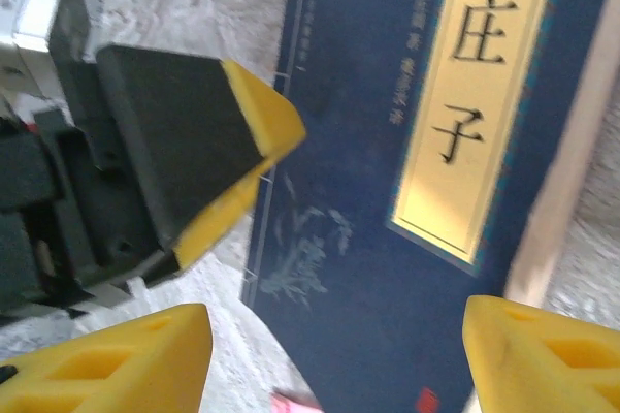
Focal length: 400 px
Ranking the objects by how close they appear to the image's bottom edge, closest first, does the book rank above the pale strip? Yes.
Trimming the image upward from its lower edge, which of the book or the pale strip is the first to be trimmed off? The book.
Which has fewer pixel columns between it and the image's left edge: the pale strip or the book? The book.
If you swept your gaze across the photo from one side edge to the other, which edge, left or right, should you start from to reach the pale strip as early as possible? Right.
